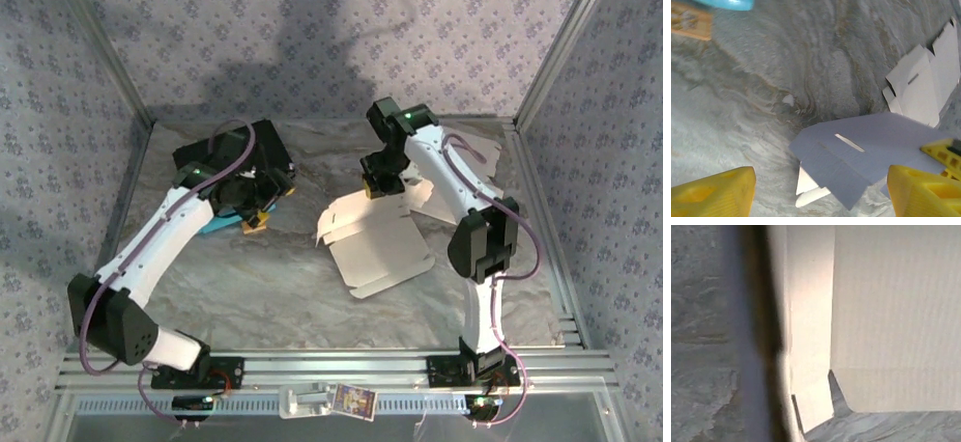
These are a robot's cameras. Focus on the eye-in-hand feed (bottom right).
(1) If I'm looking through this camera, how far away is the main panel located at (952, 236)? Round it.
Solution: about 22 cm
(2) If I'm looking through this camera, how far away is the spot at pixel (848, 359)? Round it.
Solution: about 28 cm
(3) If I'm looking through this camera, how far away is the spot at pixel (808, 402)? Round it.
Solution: about 31 cm
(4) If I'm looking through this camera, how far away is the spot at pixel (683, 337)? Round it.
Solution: about 28 cm
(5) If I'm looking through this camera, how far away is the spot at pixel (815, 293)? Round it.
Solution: about 25 cm
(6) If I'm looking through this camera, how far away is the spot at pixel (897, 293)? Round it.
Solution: about 25 cm
